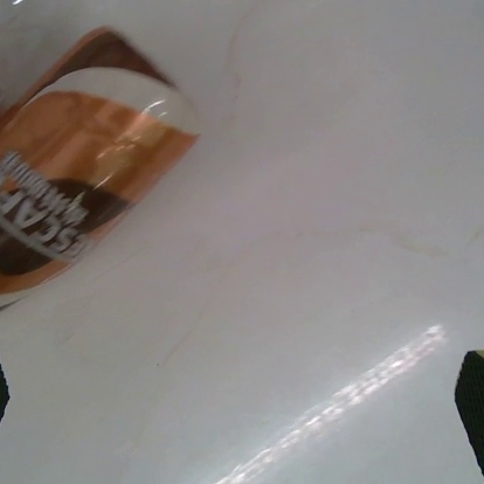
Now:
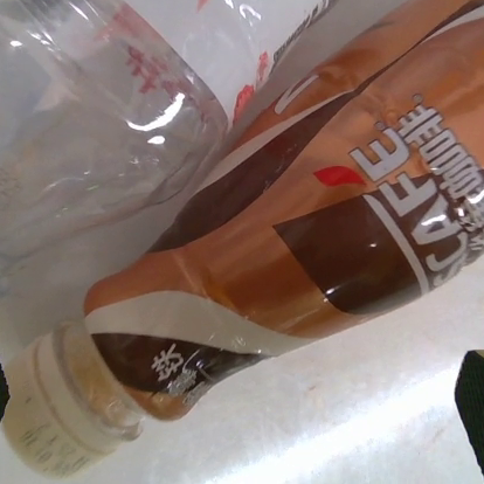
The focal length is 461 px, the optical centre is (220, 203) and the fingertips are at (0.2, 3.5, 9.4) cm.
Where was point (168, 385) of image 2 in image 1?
out of view
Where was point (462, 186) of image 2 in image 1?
[37, 191]
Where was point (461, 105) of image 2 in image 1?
[33, 146]
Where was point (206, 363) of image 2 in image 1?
out of view
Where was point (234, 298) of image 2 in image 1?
out of view
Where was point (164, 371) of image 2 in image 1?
out of view
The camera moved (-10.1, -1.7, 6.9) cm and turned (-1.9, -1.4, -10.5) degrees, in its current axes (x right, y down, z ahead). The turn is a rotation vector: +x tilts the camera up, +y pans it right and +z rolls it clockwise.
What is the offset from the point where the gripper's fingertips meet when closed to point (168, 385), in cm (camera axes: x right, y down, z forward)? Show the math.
Same point in image 1: out of view, so can't triangulate
Depth ≈ 9.6 cm
Right of the camera = (x − centre x) × depth ÷ focal length = (168 − 220) × 9.6 ÷ 461 = -1.1 cm
Down from the camera = (y − centre y) × depth ÷ focal length = (385 − 203) × 9.6 ÷ 461 = 3.8 cm
From the fingertips = (right, down, depth) − fingertips = (-1.1, 3.8, 9.6) − (0.2, 3.5, 9.4) = (-1.3, 0.3, 0.2) cm
Would the fingertips close on that exact spot? yes
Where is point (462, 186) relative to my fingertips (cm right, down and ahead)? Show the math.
Same point in image 1: (37, 191)
Lens distortion: small
Corrected for the turn = (37, 191) rotated by (1.9, 1.4, 10.5) degrees = (56, 144)
Disparity in x = 56 − 462 = -406 px
Pixels from centre = 56 − 220 = -164 px
Depth = (focal length × move right − pixels from centre × move ahead) ÷ disparity = (461 × (-10.1) − (-164) × 6.9) ÷ (-406) = (-4656.1 − (-1131.6)) ÷ (-406) = -3524.5 ÷ (-406) = 8.7 cm
Right of the camera = (x − centre x) × depth ÷ focal length = (462 − 220) × 8.7 ÷ 461 = 4.6 cm
Down from the camera = (y − centre y) × depth ÷ focal length = (186 − 203) × 8.7 ÷ 461 = -0.3 cm
From the fingertips = (right, down, depth) − fingertips = (4.6, -0.3, 8.7) − (0.2, 3.5, 9.4) = (4.4, -3.8, -0.7) cm
Would the fingertips close on that exact spot? no
